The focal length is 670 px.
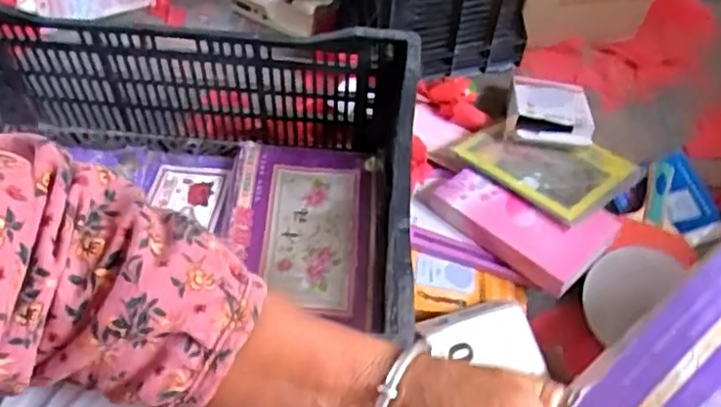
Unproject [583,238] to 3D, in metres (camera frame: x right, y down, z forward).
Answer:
(0.282, 0.044, 0.843)

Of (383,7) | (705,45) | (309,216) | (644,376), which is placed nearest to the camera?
(644,376)

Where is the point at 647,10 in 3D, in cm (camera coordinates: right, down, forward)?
(49.1, -33.1, 114.4)

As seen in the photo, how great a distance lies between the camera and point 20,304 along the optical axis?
0.271 metres

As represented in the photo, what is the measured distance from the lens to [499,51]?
1103 millimetres

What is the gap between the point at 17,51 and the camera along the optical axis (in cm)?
83.3

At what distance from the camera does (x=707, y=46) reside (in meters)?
1.222

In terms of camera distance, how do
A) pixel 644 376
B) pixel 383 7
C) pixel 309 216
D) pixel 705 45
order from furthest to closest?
pixel 705 45 > pixel 383 7 > pixel 309 216 > pixel 644 376

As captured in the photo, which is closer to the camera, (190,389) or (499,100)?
(190,389)

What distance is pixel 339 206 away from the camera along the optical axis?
88.8 cm

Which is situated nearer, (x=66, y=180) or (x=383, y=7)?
(x=66, y=180)

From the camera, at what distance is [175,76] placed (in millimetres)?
865

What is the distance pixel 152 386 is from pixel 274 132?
2.279 ft

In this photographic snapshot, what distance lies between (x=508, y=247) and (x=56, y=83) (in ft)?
2.053

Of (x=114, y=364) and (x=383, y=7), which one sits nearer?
(x=114, y=364)

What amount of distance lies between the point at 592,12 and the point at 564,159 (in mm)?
308

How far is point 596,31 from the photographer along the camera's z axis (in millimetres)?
1135

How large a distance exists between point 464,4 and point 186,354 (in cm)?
83.5

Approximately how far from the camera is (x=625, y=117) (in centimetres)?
110.5

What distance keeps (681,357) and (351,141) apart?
28.68 inches

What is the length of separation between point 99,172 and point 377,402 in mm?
168

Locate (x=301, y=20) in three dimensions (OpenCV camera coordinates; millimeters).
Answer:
(-100, -310, 1129)

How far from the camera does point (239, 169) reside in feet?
2.956
